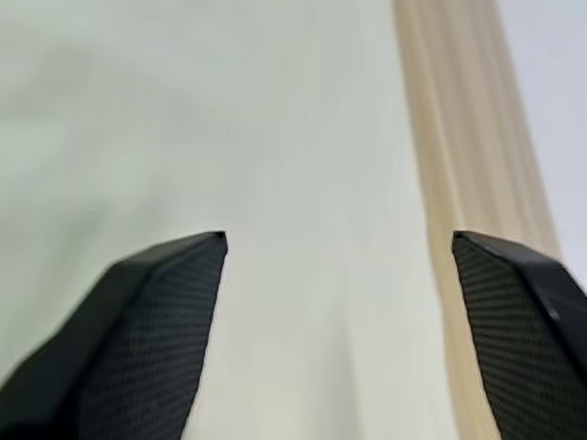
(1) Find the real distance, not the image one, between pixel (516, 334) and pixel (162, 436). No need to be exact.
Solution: 6 centimetres
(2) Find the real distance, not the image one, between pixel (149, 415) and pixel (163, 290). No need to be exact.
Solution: 2 centimetres
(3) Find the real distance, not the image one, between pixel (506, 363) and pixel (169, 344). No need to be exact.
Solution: 6 centimetres
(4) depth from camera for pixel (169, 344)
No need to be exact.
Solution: 7 centimetres
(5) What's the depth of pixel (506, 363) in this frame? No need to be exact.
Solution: 7 centimetres
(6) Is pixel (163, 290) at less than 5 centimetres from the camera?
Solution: No
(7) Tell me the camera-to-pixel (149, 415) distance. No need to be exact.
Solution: 7 centimetres
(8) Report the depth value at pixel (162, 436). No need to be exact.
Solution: 7 centimetres
